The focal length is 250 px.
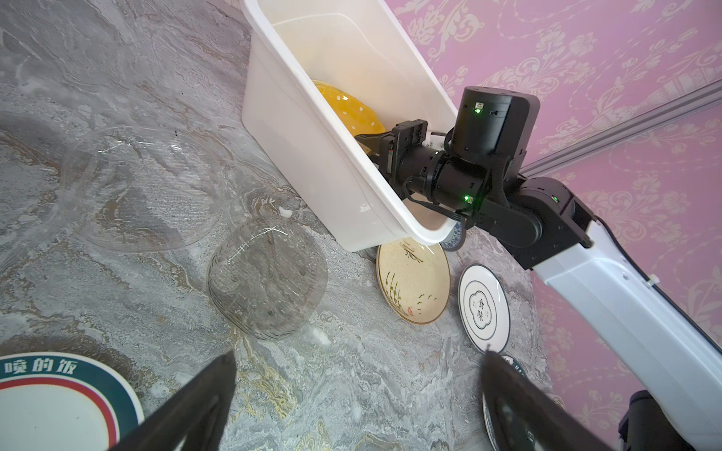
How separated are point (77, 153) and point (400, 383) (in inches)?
20.20

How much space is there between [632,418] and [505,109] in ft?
1.09

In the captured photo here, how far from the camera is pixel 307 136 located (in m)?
0.30

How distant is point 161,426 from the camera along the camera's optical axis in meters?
0.06

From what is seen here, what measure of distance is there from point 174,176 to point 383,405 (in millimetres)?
424

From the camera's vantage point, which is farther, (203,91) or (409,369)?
(409,369)

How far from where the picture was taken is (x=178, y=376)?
273 mm

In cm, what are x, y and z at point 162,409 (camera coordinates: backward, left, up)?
(-6.8, 5.3, -4.7)

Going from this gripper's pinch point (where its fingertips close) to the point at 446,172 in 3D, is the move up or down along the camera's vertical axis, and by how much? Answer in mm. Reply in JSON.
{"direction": "up", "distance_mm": 102}

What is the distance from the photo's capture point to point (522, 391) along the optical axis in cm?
7.2

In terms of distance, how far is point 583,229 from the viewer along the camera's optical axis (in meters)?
0.23

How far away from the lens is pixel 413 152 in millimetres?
320

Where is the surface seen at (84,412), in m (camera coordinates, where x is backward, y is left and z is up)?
(-0.229, 0.248, -0.162)

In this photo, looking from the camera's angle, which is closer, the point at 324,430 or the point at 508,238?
the point at 508,238

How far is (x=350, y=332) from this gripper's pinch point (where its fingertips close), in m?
0.32

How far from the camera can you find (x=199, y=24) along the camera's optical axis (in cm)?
40.4

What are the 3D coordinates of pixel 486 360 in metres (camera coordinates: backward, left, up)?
(-0.092, -0.047, -0.047)

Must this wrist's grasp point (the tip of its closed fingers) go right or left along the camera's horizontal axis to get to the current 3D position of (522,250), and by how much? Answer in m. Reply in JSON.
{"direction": "right", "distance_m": 0.162}

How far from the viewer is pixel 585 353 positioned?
65.0cm

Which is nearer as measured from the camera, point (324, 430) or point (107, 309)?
point (107, 309)

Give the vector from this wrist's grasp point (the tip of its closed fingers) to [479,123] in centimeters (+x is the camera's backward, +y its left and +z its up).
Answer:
(-14.3, -11.4, 13.7)

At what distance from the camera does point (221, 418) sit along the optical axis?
0.09 meters

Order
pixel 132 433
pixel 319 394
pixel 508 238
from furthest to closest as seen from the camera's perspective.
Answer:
pixel 319 394, pixel 508 238, pixel 132 433

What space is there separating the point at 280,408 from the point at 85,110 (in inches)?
15.90

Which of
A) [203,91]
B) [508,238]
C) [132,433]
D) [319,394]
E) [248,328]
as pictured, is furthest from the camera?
[203,91]

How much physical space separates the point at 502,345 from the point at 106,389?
0.65 meters

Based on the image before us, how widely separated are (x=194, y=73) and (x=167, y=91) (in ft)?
0.17
